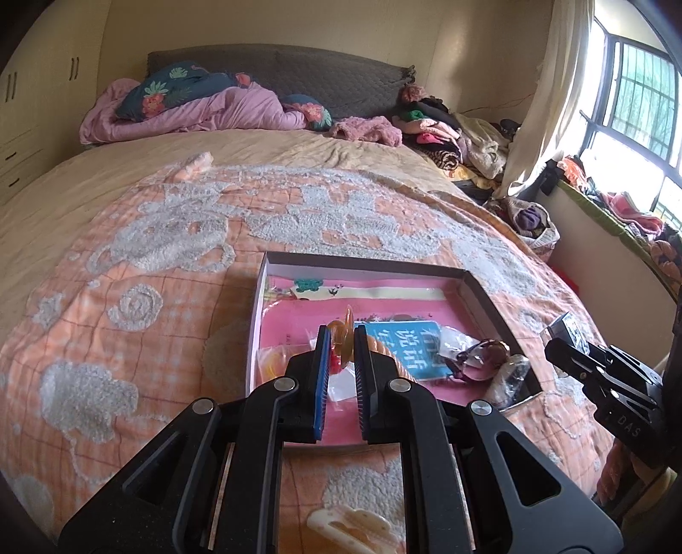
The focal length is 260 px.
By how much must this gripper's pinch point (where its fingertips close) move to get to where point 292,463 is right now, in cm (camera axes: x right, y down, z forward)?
(-3.7, 11.5, 3.4)

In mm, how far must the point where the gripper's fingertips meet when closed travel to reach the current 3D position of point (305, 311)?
171

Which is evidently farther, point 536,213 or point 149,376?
point 536,213

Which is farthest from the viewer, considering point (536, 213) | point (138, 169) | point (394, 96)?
point (394, 96)

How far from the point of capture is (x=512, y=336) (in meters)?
0.275

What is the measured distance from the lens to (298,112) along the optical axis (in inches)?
49.38

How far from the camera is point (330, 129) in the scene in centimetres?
127.3

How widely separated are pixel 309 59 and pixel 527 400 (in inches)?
84.30

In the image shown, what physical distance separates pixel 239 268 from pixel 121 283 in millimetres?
167

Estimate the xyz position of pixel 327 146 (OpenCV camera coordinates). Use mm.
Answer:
(-56, -537, 1035)

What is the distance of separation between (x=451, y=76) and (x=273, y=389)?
2.610 meters

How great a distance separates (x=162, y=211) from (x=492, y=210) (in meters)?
1.661

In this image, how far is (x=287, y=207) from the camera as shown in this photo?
498mm

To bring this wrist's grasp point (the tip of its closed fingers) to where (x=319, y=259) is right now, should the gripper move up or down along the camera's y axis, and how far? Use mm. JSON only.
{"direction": "up", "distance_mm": 51}

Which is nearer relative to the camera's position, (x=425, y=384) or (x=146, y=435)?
(x=146, y=435)

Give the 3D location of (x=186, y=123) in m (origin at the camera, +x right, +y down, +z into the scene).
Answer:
(-0.795, -0.767, 1.020)

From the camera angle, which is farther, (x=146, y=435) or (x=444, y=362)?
(x=444, y=362)

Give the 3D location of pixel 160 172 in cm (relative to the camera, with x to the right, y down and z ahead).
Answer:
(-47.3, -26.2, 53.5)

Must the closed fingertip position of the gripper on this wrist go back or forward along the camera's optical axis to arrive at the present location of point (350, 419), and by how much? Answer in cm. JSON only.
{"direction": "forward", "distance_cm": 7.3}

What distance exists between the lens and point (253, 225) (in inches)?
16.51

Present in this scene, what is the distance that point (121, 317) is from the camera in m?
0.222

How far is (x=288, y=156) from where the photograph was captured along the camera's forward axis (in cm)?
81.1

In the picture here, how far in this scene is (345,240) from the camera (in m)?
0.440

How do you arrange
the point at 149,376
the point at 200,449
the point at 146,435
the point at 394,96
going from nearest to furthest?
1. the point at 200,449
2. the point at 146,435
3. the point at 149,376
4. the point at 394,96

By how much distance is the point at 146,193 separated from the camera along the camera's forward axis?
443mm

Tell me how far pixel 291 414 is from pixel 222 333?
21.2 centimetres

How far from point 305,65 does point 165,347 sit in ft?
6.604
